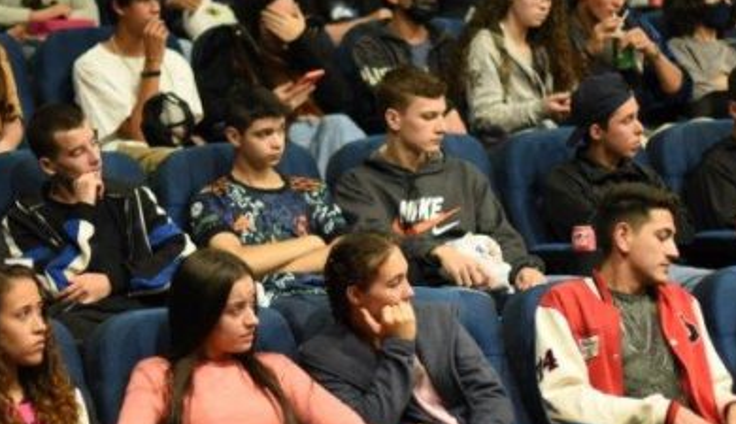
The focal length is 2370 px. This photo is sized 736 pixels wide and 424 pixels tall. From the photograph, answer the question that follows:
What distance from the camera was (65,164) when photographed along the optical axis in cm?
543

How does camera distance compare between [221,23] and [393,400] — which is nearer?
[393,400]

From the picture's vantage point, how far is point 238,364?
16.2ft

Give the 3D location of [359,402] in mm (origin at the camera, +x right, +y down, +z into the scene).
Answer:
(-18, 404, 5022)

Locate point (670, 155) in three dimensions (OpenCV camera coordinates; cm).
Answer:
(86, -16, 669)

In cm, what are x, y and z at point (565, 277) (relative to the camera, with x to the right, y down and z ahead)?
(45, 15, 544)

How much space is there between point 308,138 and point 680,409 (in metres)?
1.74

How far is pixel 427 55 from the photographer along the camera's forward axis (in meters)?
7.23

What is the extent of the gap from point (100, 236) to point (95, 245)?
1.0 inches

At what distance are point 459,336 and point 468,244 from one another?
0.64 meters

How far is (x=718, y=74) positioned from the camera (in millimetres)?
7592

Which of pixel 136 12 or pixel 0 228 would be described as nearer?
pixel 0 228

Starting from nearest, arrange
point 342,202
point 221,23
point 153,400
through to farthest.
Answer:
1. point 153,400
2. point 342,202
3. point 221,23

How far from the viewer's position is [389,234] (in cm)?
535

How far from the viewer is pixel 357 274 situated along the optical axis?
5008mm

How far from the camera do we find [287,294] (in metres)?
5.44

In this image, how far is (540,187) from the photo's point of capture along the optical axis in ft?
21.1

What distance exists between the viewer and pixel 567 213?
624 cm

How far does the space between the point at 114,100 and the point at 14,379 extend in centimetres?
197

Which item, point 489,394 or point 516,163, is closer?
point 489,394

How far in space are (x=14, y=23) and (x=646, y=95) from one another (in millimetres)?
1986

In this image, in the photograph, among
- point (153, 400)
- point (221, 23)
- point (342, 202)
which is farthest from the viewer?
point (221, 23)

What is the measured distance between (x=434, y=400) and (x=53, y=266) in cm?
95
